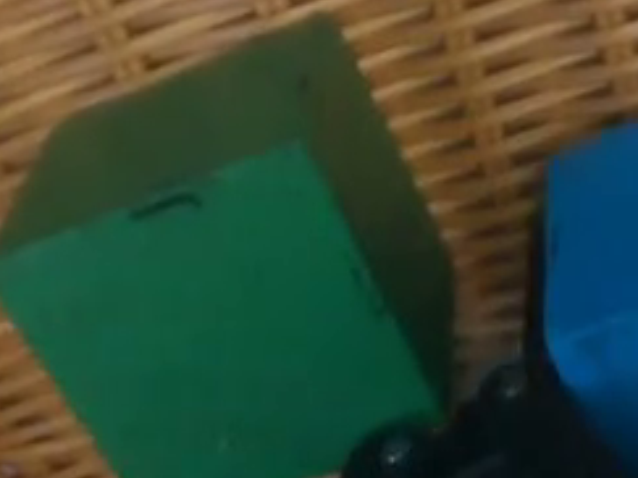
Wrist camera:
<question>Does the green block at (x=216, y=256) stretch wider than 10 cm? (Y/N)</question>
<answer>N</answer>
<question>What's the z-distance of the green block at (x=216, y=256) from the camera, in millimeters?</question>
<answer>213</answer>
